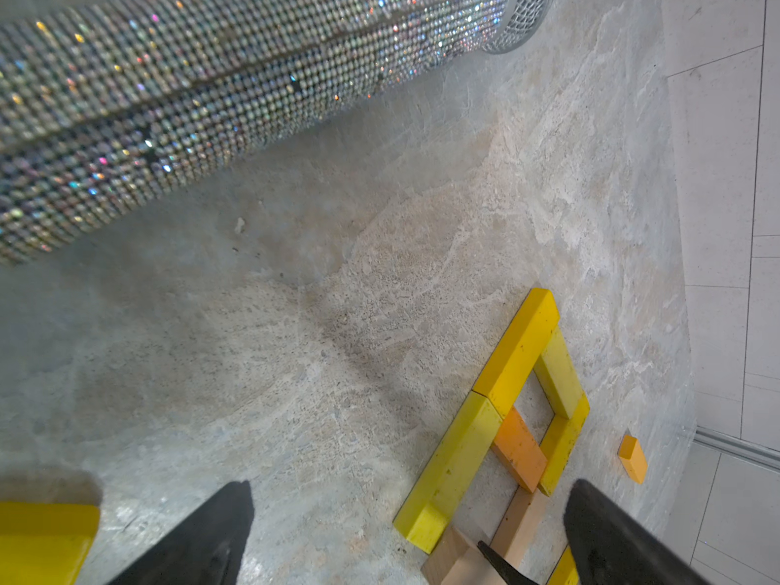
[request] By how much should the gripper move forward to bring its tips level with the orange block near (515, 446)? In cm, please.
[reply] Approximately 10.5 centimetres.
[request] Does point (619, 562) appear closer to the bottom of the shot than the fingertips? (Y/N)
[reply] Y.
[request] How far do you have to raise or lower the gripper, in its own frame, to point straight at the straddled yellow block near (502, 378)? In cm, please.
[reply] Move the gripper 4.8 centimetres down.
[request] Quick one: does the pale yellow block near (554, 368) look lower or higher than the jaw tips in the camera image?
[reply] The pale yellow block near (554, 368) is higher in the camera image.
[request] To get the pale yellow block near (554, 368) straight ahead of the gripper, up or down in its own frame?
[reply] You'd move down.
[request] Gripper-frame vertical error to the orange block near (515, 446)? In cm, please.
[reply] Move 10.3 centimetres down.
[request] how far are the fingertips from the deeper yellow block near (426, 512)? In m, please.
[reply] That's about 0.106 metres.
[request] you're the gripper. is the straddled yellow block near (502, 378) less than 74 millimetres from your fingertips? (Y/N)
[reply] N
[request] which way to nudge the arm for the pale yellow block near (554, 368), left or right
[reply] Easy: right.
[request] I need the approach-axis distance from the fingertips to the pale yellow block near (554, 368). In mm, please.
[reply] 145 millimetres or so.
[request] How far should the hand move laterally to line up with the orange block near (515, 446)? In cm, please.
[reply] Close to 7.7 centimetres right.
